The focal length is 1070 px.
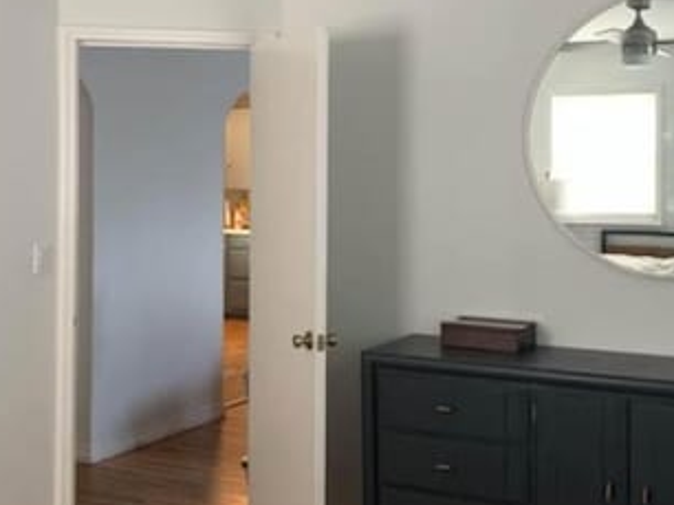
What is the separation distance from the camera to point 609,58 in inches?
150

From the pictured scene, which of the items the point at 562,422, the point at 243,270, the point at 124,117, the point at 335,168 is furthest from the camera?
the point at 243,270

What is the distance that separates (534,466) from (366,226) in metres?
1.17

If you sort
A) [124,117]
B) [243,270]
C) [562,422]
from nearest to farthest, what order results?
[562,422], [124,117], [243,270]

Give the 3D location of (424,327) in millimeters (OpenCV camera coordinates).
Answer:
(330, 285, 4189)

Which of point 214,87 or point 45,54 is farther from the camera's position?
point 214,87

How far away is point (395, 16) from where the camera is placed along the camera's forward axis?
417 cm

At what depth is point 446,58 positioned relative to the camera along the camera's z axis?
4.08 metres

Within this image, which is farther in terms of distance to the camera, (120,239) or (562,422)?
(120,239)

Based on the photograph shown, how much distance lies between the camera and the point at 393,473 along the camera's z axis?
381cm

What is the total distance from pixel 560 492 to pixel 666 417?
426 mm

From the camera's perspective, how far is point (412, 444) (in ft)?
12.4

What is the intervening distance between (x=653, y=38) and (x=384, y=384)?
1.51 metres

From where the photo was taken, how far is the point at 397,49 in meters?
4.17

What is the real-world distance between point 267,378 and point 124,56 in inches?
89.8

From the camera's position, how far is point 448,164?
410 centimetres

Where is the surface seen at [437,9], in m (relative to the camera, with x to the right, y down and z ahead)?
(0.38, -0.92, 4.08)

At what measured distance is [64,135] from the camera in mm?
4072

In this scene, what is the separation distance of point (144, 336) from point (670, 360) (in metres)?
3.03

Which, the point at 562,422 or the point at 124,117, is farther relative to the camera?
the point at 124,117

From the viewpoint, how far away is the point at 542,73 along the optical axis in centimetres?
391

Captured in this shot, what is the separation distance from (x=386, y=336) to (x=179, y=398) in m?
2.21

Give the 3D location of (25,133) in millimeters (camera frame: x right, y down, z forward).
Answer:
(-1166, -444, 3930)
